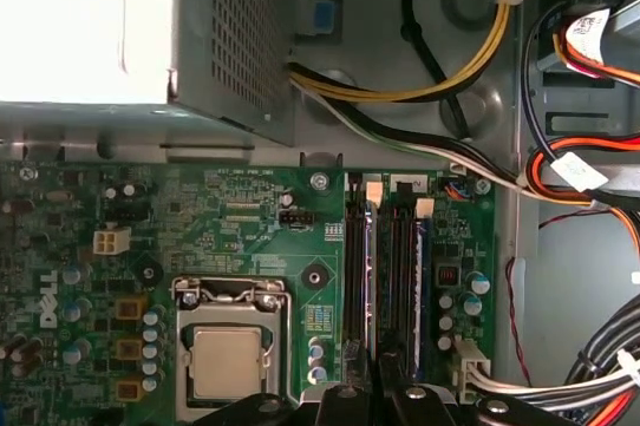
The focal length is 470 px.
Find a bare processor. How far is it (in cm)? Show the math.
Position in the image: (229, 364)
Edge pixels: (189, 364), (260, 364)
Size in pixels = 260 - 189 = 71 px
Physical size ≈ 3.2 cm
Distance from the camera = focal length × physical size / size in pixels = 470 × 3.2 / 71 = 21.2 cm
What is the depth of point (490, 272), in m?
0.209
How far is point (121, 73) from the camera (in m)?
0.068
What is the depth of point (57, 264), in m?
0.210
